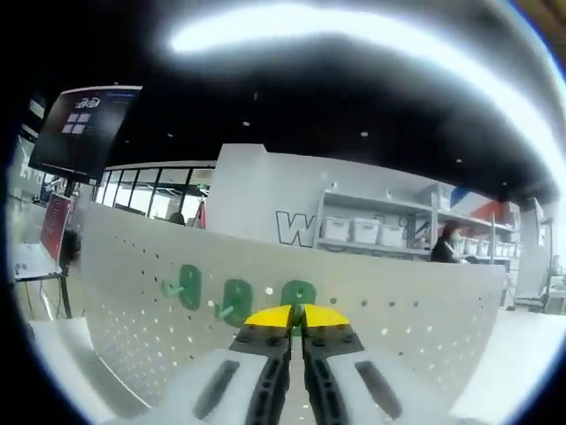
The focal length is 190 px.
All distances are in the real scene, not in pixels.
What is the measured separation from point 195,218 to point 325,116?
2238 mm

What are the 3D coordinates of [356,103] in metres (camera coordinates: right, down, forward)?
(0.712, -1.303, 1.767)

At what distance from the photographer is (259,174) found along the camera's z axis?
2.731 meters

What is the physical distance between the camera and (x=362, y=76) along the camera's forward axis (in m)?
1.406

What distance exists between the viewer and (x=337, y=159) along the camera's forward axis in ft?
9.142

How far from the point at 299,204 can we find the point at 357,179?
0.978 metres

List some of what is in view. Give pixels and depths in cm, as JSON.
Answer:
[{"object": "pegboard", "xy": [354, 301], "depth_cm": 13.3}]

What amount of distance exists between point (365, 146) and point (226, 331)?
2.805 meters

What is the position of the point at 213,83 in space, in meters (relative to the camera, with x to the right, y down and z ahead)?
(-0.972, -1.606, 1.670)

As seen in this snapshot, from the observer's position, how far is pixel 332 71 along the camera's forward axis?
56.18 inches

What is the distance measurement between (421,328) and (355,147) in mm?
2767

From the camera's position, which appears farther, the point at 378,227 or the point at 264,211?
the point at 264,211

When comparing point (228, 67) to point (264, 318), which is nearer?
point (264, 318)

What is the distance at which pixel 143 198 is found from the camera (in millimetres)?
3630

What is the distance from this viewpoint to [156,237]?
6.25 inches

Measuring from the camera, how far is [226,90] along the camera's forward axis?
178.8cm

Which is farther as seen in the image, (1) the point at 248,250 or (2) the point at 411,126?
(2) the point at 411,126

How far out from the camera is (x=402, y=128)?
1.954m
